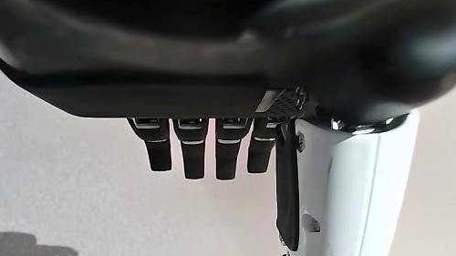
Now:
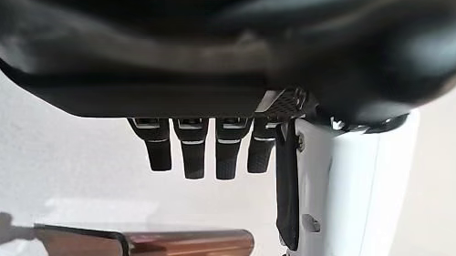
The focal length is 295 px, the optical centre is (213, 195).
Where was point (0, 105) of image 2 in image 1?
[69, 226]
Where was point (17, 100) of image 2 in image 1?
[87, 220]
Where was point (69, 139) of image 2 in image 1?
out of view
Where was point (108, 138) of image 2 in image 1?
[169, 254]
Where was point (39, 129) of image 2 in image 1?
[103, 250]
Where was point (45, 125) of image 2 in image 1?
[109, 244]
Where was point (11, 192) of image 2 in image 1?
out of view
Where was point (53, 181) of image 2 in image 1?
out of view
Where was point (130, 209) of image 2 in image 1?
out of view
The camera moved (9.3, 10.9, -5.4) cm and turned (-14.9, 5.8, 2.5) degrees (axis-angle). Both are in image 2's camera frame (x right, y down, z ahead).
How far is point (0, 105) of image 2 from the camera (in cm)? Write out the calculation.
In image 1: (69, 226)
Lens distortion: small
Corrected for the turn = (69, 226) rotated by (14.9, -5.8, -2.5) degrees = (29, 156)
Parallax in y = 156 - 105 = 51 px
Pixels from centre = 156 - 195 = -39 px
Depth = (focal length * move down - pixels from centre * move ahead) / parallax = (295 * 10.9 - (-39) * (-5.4)) / 51 = (3215.5 - 210.6) / 51 = 3004.9 / 51 = 58.9 cm
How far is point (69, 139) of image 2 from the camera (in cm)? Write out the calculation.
In image 1: out of view, so can't triangulate
Depth by eye: about 68.6 cm
